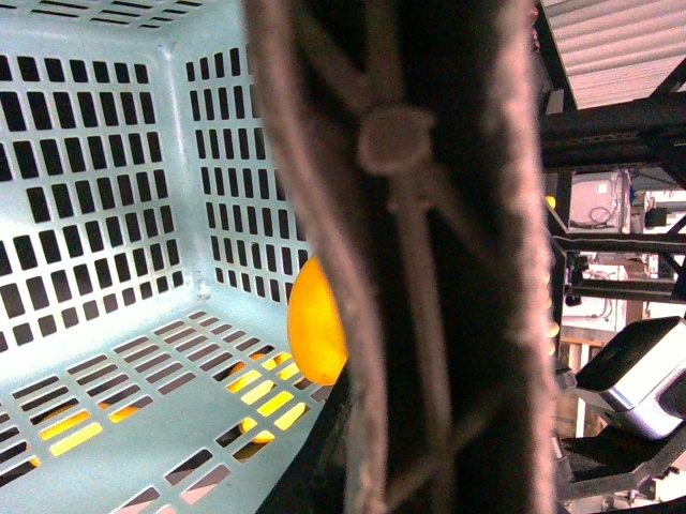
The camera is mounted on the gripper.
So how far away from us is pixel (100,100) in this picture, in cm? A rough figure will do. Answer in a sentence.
The distance between the lens and pixel (100,100) is 26 cm.

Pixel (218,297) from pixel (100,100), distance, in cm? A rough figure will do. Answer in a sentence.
Pixel (218,297) and pixel (100,100) are 16 cm apart.

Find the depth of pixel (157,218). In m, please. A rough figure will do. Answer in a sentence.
Pixel (157,218) has a depth from the camera of 0.31 m.

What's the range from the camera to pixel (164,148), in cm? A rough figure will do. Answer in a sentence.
Along the camera's viewing axis, pixel (164,148) is 30 cm out.

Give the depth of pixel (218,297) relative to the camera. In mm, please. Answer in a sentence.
The camera is separated from pixel (218,297) by 342 mm.

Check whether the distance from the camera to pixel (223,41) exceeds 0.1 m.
Yes

